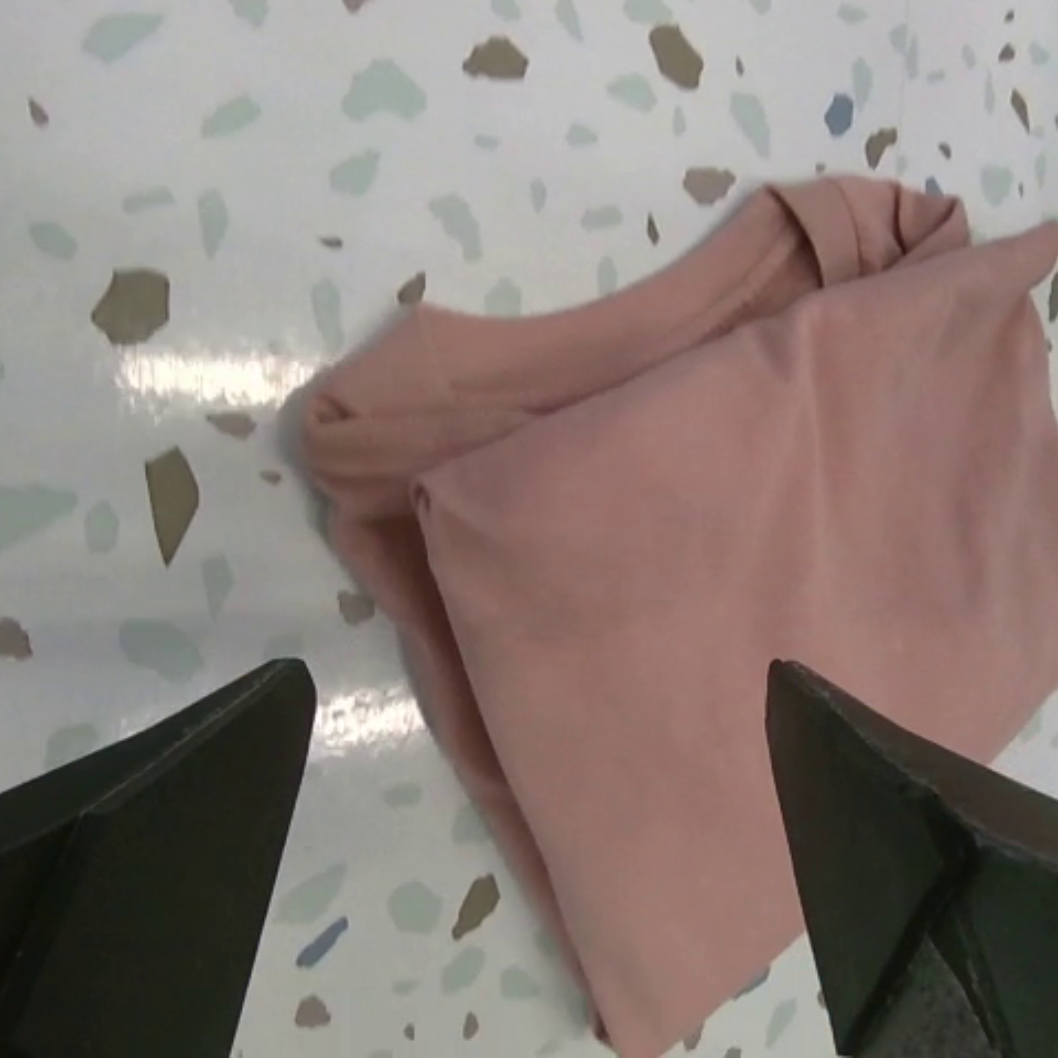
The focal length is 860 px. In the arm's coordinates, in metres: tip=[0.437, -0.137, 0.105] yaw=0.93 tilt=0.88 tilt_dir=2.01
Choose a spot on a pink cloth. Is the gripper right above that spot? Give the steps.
Pink cloth: pixel (785, 450)
Where the gripper would land: (382, 601)
Gap right in the image ≈ 0.109 m
Gap up in the image ≈ 0.039 m
Image right, in the arm's axes = (cos(yaw), sin(yaw)) = (cos(0.93), sin(0.93)) = (0.598, 0.802)
Image up, in the arm's axes = (-sin(yaw), cos(yaw)) = (-0.802, 0.598)
Move = gap right × image right + gap up × image up = 0.109 × (0.598, 0.802) + 0.039 × (-0.802, 0.598) = (0.034, 0.111) m
New position = tip + move = (0.437, -0.137) + (0.034, 0.111) = (0.471, -0.026) m
Distance to move = √(0.034² + 0.111²) = 0.116 m
Lined up (within 0.02 m)? 0.116 ≥ 0.02, so no
